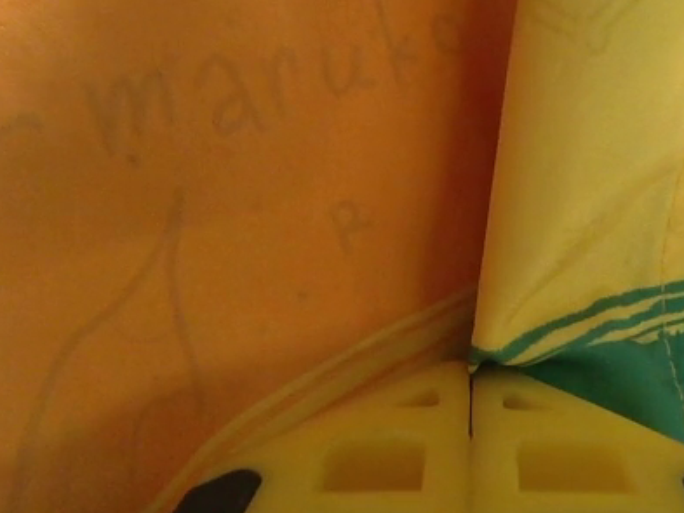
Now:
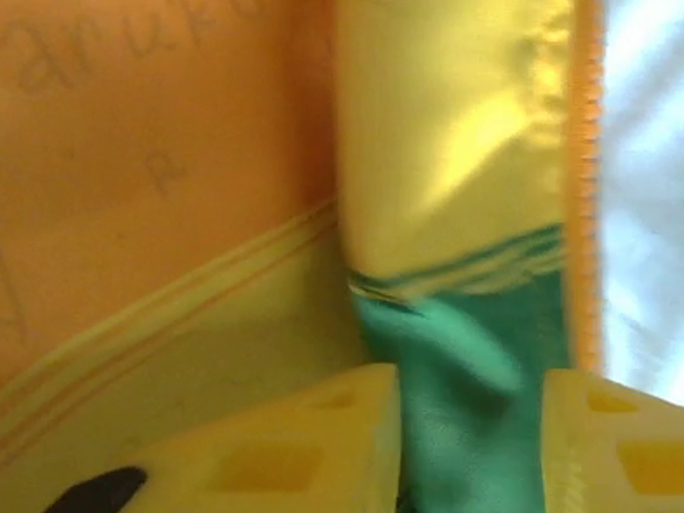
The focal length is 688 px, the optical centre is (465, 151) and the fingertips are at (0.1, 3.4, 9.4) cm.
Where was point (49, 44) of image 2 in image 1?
[246, 81]
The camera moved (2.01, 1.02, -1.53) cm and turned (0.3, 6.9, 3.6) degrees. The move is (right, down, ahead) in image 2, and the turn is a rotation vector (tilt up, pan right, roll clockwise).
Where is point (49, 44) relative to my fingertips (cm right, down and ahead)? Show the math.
Same point in image 1: (246, 81)
Lens distortion: small
Without the rotation = (246, 81) rotated by (-0.3, -6.9, -3.6) degrees = (147, 99)
Shift in x = 147 - 49 = 98 px
Pixels from centre = 147 - 465 = -318 px
Depth = (focal length * move right - pixels from centre * move ahead) / shift = (688 * 2.01 - (-318) * (-1.53)) / 98 = (1382.88 - 486.54) / 98 = 896.34 / 98 = 9.1 cm
Right of the camera = (x - centre x) * depth / focal length = (49 - 465) * 9.1 / 688 = -5.5 cm
Down from the camera = (y - centre y) * depth / focal length = (44 - 151) * 9.1 / 688 = -1.4 cm
Offset = (right, down, depth) - fingertips = (-5.5, -1.4, 9.1) - (0.1, 3.4, 9.4) = (-5.6, -4.8, -0.3) cm
Between the fingers? no
